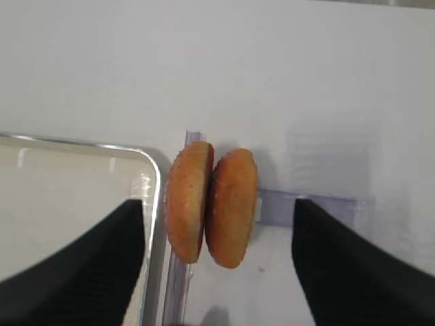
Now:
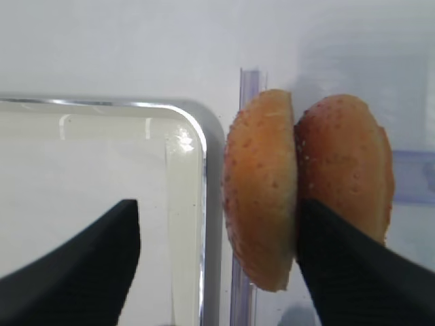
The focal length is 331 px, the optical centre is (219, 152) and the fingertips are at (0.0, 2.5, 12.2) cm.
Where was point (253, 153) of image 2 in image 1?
[182, 170]
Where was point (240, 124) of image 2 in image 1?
[179, 156]
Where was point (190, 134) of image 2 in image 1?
[150, 172]
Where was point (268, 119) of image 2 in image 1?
[194, 154]
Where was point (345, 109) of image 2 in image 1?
[237, 154]
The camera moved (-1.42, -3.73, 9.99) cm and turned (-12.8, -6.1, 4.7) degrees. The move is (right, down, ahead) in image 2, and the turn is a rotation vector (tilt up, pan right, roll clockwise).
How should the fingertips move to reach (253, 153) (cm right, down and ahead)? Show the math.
Match in image 1: (182, 170)
Lens distortion: small
Corrected for the turn = (182, 170) rotated by (12.8, 6.1, -4.7) degrees = (216, 97)
Disparity in y = 97 - 153 = -56 px
Pixels from centre = 97 - 152 = -55 px
Depth = (focal length * move down - pixels from centre * move ahead) / disparity = (331 * (-3.73) - (-55) * 9.99) / (-56) = (-1234.63 - (-549.45)) / (-56) = -685.18 / (-56) = 12.2 cm
Right of the camera = (x - centre x) * depth / focal length = (253 - 219) * 12.2 / 331 = 1.3 cm
Down from the camera = (y - centre y) * depth / focal length = (153 - 152) * 12.2 / 331 = 0.0 cm
Offset = (right, down, depth) - fingertips = (1.3, 0.0, 12.2) - (0.0, 2.5, 12.2) = (1.3, -2.5, 0.0) cm
Would the fingertips close on that exact spot? no
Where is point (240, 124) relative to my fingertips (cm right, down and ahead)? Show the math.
Match in image 1: (179, 156)
Lens distortion: small
Corrected for the turn = (179, 156) rotated by (12.8, 6.1, -4.7) degrees = (211, 83)
Disparity in y = 83 - 124 = -41 px
Pixels from centre = 83 - 152 = -69 px
Depth = (focal length * move down - pixels from centre * move ahead) / disparity = (331 * (-3.73) - (-69) * 9.99) / (-41) = (-1234.63 - (-689.31)) / (-41) = -545.32 / (-41) = 13.3 cm
Right of the camera = (x - centre x) * depth / focal length = (240 - 219) * 13.3 / 331 = 0.8 cm
Down from the camera = (y - centre y) * depth / focal length = (124 - 152) * 13.3 / 331 = -1.1 cm
Offset = (right, down, depth) - fingertips = (0.8, -1.1, 13.3) - (0.0, 2.5, 12.2) = (0.8, -3.6, 1.1) cm
Would the fingertips close on that exact spot? no
